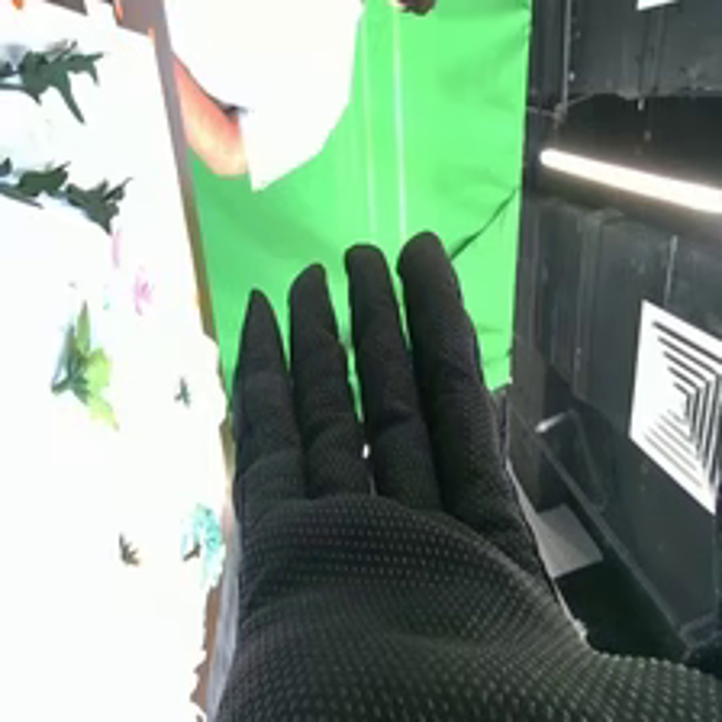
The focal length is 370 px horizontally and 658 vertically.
The distance separating the point at (407, 120) and the teal flower at (204, 543) is roughly 110cm.
From where the picture was taken, the small yellow-green sprig at (85, 372) is about 18cm away.
As for the point at (407, 120) and the teal flower at (204, 543), the farther away is the point at (407, 120).
Looking through the camera, the point at (514, 130) is about 135cm away.
